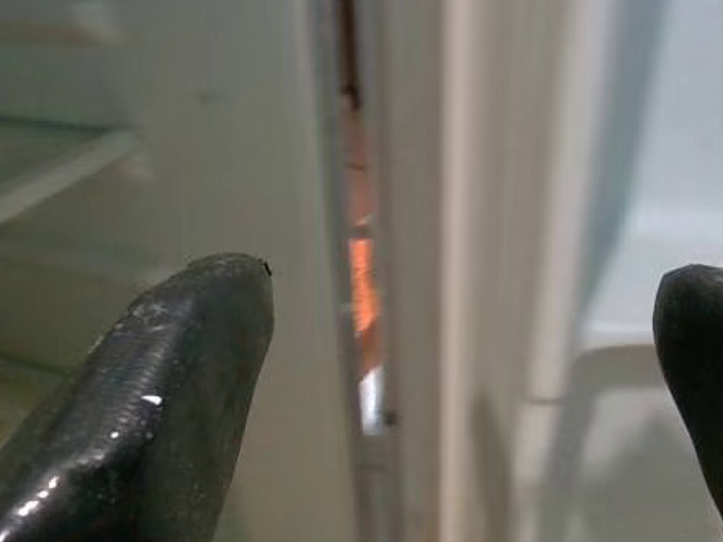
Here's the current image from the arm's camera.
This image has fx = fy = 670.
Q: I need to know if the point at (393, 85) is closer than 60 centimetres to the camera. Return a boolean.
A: true
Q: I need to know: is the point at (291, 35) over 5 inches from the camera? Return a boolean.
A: true
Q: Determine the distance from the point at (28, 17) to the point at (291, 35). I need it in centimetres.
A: 11.8 centimetres
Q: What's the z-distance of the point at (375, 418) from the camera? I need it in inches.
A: 13.7 inches
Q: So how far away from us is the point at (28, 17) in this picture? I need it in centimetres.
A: 27.7 centimetres
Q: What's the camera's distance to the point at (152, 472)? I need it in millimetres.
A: 63 millimetres
